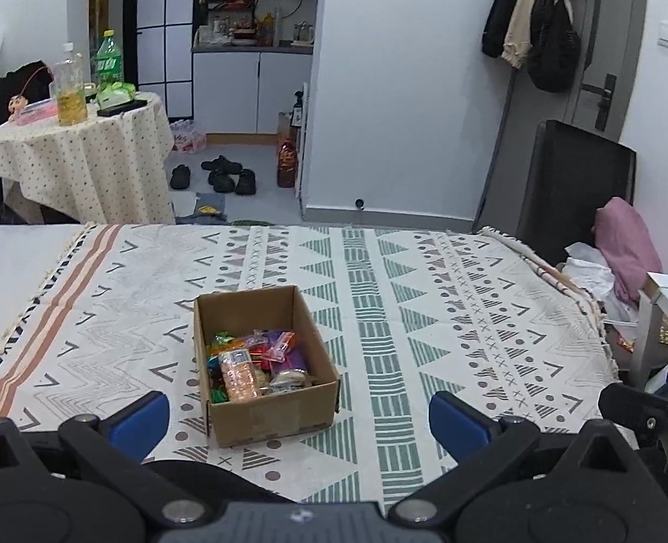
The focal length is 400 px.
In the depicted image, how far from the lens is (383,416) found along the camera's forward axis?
0.51 metres

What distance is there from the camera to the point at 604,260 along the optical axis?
870 millimetres

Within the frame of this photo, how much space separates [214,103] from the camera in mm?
2639

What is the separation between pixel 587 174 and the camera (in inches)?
35.63

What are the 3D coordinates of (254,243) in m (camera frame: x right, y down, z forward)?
(-0.173, -0.063, 0.865)

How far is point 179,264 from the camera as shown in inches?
30.42

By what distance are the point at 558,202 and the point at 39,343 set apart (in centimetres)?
118.6

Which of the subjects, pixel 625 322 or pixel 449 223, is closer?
pixel 625 322

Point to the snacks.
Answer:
(258,366)

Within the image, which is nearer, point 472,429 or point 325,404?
point 472,429

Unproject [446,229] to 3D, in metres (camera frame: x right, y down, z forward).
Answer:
(0.586, -0.221, 2.017)

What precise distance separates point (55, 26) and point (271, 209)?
143.1 cm

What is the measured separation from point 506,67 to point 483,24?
233 millimetres

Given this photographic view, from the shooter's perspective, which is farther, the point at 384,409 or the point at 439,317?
the point at 439,317

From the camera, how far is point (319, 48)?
1.51 meters

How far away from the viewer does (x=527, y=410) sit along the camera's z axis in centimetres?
53.5

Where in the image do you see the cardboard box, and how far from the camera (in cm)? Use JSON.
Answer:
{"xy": [270, 416], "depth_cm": 42.2}

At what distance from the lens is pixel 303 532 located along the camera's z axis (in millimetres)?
52

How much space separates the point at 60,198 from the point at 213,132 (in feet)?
6.87
